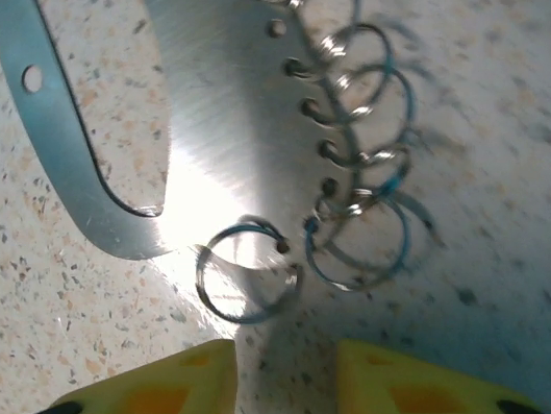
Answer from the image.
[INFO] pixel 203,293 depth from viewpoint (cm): 10.5
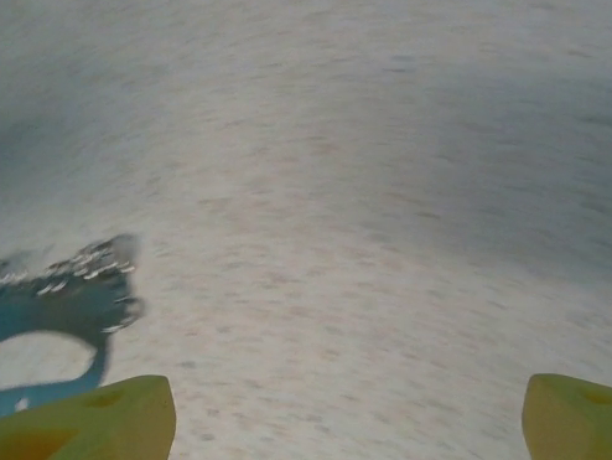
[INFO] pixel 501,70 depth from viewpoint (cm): 24.7
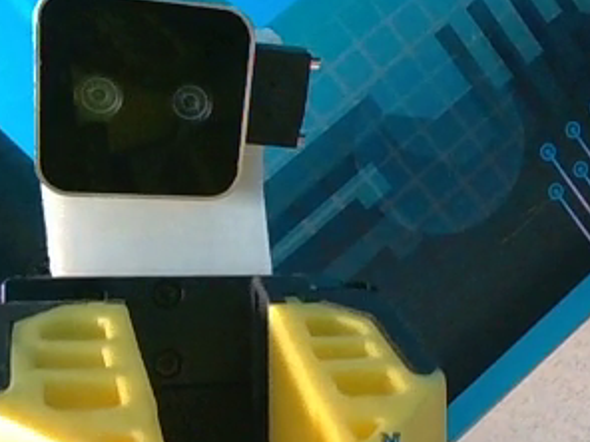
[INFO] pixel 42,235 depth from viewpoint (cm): 24.2
